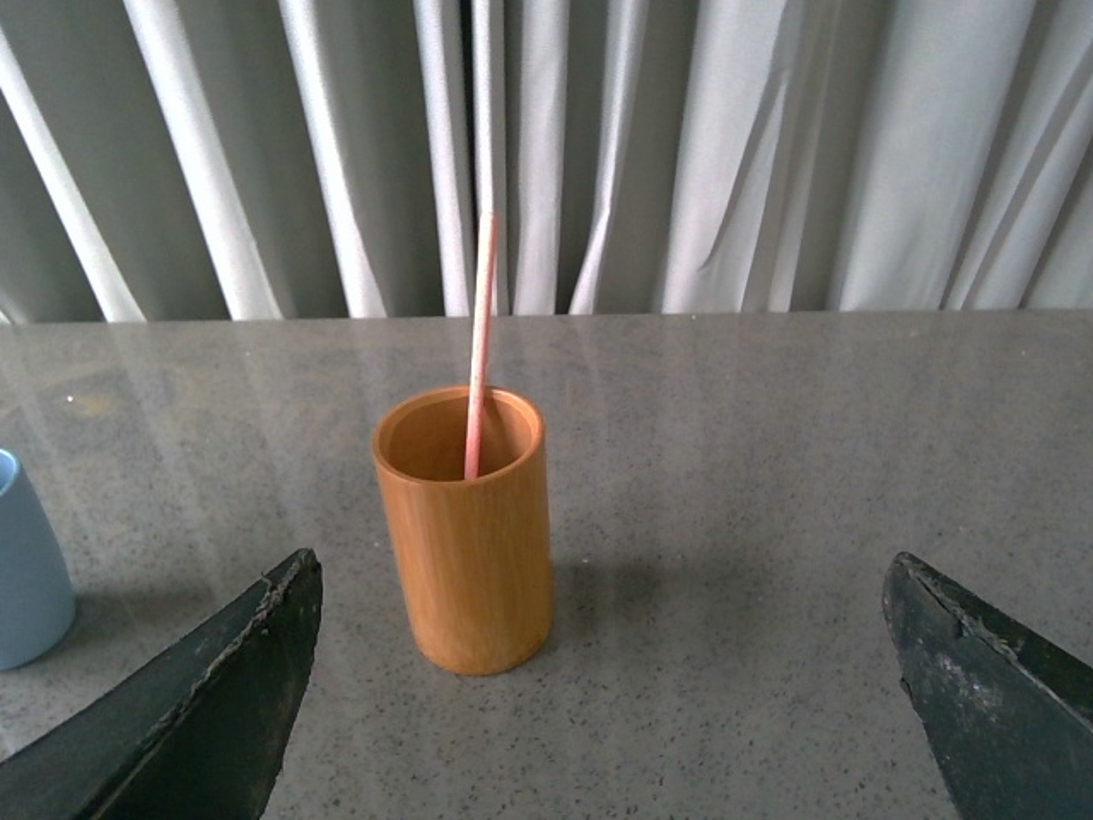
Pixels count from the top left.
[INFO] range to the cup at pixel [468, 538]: 30.1 cm
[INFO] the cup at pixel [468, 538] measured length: 14.8 cm
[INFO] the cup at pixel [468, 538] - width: 7.4 cm
